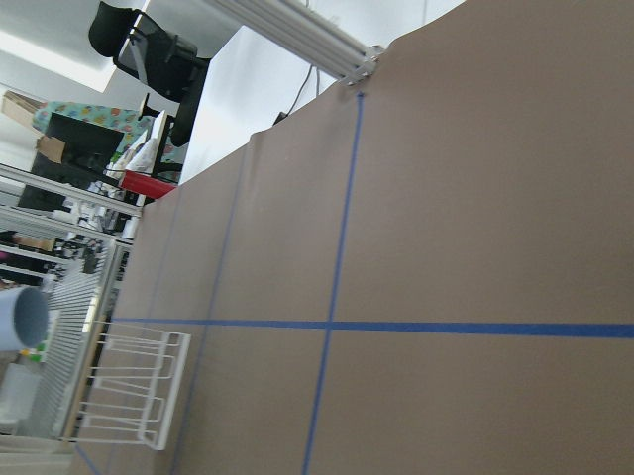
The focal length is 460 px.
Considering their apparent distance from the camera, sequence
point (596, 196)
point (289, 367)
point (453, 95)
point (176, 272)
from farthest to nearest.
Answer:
point (176, 272)
point (289, 367)
point (453, 95)
point (596, 196)

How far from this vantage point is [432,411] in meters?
0.44

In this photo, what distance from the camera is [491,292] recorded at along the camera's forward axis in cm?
42.6

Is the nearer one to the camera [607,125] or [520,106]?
[607,125]

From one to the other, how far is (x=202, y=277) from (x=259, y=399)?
1.263 ft

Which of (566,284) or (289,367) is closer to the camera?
(566,284)

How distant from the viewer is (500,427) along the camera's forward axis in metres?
0.38

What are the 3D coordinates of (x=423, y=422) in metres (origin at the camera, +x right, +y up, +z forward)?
(0.104, -0.182, 0.446)

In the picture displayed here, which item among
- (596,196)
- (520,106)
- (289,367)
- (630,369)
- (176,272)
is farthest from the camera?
(176,272)

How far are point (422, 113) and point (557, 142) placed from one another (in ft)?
0.63

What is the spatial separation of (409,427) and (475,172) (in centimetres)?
27.0

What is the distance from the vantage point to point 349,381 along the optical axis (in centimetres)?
54.5

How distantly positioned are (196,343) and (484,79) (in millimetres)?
723

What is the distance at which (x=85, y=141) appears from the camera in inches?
86.35

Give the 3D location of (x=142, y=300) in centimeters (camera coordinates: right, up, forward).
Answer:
(-50.7, -18.7, 132.4)

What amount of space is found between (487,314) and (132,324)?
1159 millimetres

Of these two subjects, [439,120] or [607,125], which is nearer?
[607,125]

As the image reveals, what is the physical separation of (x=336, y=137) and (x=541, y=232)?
1.278 ft

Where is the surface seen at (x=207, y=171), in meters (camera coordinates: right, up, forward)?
(-0.278, 0.163, 1.160)

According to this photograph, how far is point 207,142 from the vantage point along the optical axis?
5.282 feet

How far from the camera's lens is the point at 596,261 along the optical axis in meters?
0.36

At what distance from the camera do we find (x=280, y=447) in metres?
0.61

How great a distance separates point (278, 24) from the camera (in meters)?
0.60
